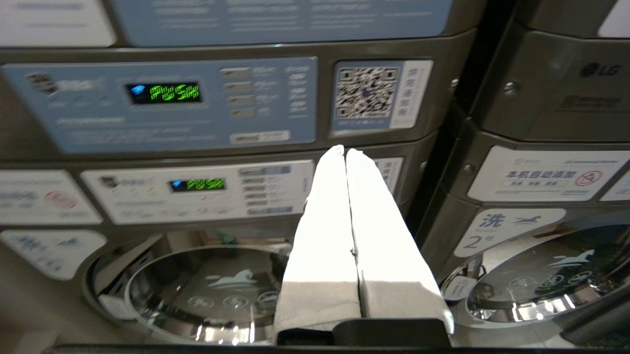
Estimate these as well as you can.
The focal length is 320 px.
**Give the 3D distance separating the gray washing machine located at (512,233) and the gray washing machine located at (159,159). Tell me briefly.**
Roughly 586 millimeters in a straight line.

